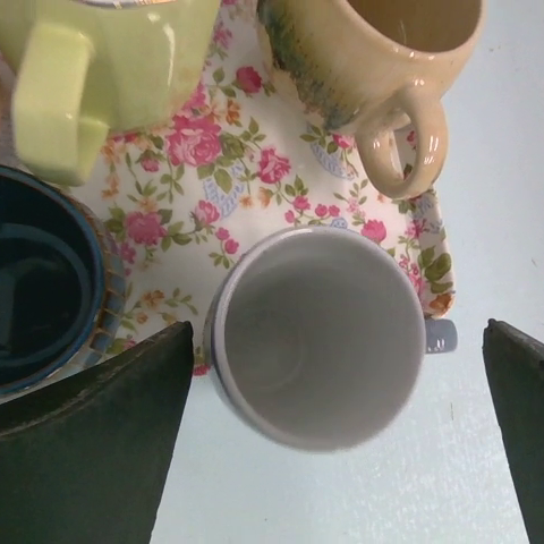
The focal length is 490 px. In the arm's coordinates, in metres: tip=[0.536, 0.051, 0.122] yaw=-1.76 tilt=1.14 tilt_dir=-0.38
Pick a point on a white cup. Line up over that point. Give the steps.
White cup: at (315, 320)
Spot straight below the gripper: (283, 350)
Error right in the image ≈ 0.008 m
Error up in the image ≈ 0.012 m
Image right, in the arm's axes = (cos(yaw), sin(yaw)) = (cos(-1.76), sin(-1.76)) = (-0.188, -0.982)
Image up, in the arm's axes = (-sin(yaw), cos(yaw)) = (0.982, -0.188)
Move = error right × image right + error up × image up = 0.008 × (-0.188, -0.982) + 0.012 × (0.982, -0.188) = (0.010, -0.010) m
Goal = tip + move = (0.536, 0.051) + (0.010, -0.010) = (0.546, 0.041) m
Distance to move = √(0.010² + (-0.010)²) = 0.014 m
Lined up to begin with (within 0.02 m)? 0.014 < 0.02, so yes
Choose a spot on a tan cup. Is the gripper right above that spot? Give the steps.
Tan cup: at (366, 57)
Spot straight below the gripper: (283, 350)
Error right in the image ≈ 0.020 m
Error up in the image ≈ 0.116 m
Image right, in the arm's axes = (cos(yaw), sin(yaw)) = (cos(-1.76), sin(-1.76)) = (-0.188, -0.982)
Image up, in the arm's axes = (-sin(yaw), cos(yaw)) = (0.982, -0.188)
Move = error right × image right + error up × image up = 0.020 × (-0.188, -0.982) + 0.116 × (0.982, -0.188) = (0.110, -0.041) m
Goal = tip + move = (0.536, 0.051) + (0.110, -0.041) = (0.646, 0.010) m
Distance to move = √(0.110² + (-0.041)²) = 0.117 m
Lined up (within 0.02 m)? 0.117 ≥ 0.02, so no
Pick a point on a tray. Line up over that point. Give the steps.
Tray: at (209, 180)
Spot straight below the gripper: (283, 350)
Error right in the image ≈ -0.033 m
Error up in the image ≈ 0.086 m
Image right, in the arm's axes = (cos(yaw), sin(yaw)) = (cos(-1.76), sin(-1.76)) = (-0.188, -0.982)
Image up, in the arm's axes = (-sin(yaw), cos(yaw)) = (0.982, -0.188)
Move = error right × image right + error up × image up = -0.033 × (-0.188, -0.982) + 0.086 × (0.982, -0.188) = (0.091, 0.016) m
Goal = tip + move = (0.536, 0.051) + (0.091, 0.016) = (0.627, 0.067) m
Distance to move = √(0.091² + 0.016²) = 0.092 m
Lined up to begin with (within 0.02 m)? 0.092 ≥ 0.02, so no
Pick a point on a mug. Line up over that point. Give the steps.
Mug: at (105, 56)
Spot straight below the gripper: (283, 350)
Error right in the image ≈ -0.073 m
Error up in the image ≈ 0.083 m
Image right, in the arm's axes = (cos(yaw), sin(yaw)) = (cos(-1.76), sin(-1.76)) = (-0.188, -0.982)
Image up, in the arm's axes = (-sin(yaw), cos(yaw)) = (0.982, -0.188)
Move = error right × image right + error up × image up = -0.073 × (-0.188, -0.982) + 0.083 × (0.982, -0.188) = (0.095, 0.056) m
Goal = tip + move = (0.536, 0.051) + (0.095, 0.056) = (0.631, 0.107) m
Distance to move = √(0.095² + 0.056²) = 0.110 m
Lined up to begin with (within 0.02 m)? 0.110 ≥ 0.02, so no
